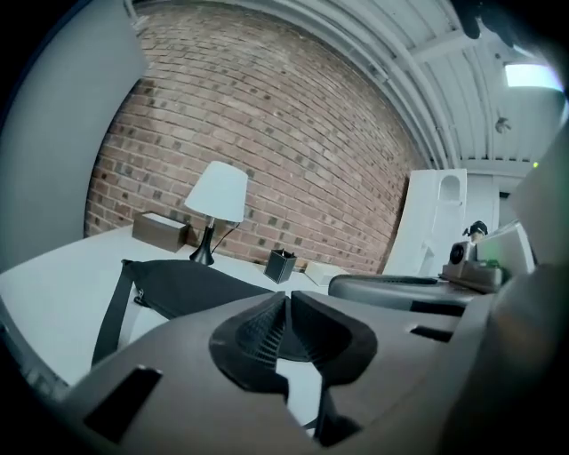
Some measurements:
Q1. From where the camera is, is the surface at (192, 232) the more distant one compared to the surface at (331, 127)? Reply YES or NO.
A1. NO.

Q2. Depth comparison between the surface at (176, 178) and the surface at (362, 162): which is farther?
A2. surface at (362, 162)

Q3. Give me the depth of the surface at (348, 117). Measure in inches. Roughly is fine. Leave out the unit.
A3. 29

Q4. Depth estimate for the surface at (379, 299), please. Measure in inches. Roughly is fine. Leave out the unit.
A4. 3

